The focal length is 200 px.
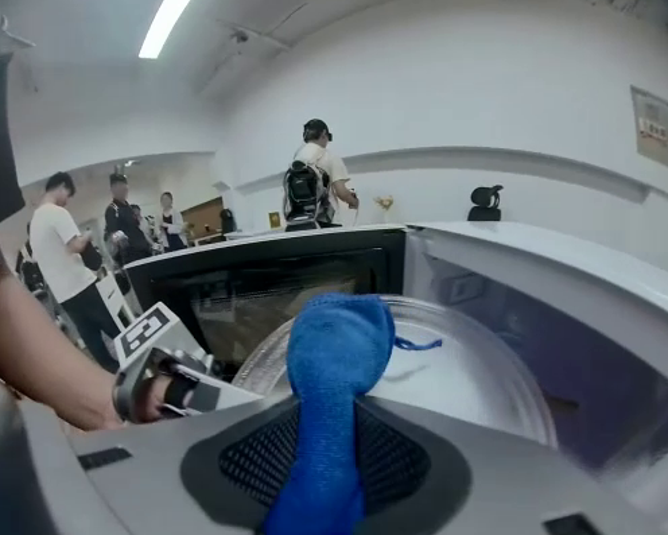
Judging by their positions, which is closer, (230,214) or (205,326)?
(205,326)

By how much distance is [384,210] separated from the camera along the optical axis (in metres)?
1.979

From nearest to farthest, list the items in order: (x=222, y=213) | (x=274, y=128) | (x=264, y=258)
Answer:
1. (x=264, y=258)
2. (x=274, y=128)
3. (x=222, y=213)

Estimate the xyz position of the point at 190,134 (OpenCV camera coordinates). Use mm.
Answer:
(-2210, -2173, 2551)

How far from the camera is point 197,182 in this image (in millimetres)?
3486

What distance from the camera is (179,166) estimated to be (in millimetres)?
3565

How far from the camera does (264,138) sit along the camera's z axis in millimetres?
2512

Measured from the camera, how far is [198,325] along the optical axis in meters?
0.233

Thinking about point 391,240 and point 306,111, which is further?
point 306,111

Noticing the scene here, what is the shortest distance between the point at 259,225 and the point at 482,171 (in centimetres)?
306.9

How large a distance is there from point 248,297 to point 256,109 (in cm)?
328.7

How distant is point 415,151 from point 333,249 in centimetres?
187.1

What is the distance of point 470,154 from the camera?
4.525 feet

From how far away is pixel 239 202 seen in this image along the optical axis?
3344 mm

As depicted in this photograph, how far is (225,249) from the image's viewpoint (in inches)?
7.82

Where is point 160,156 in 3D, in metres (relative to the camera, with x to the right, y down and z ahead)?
(-2.583, -1.768, 2.368)

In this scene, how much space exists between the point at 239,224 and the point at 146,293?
3.669 metres
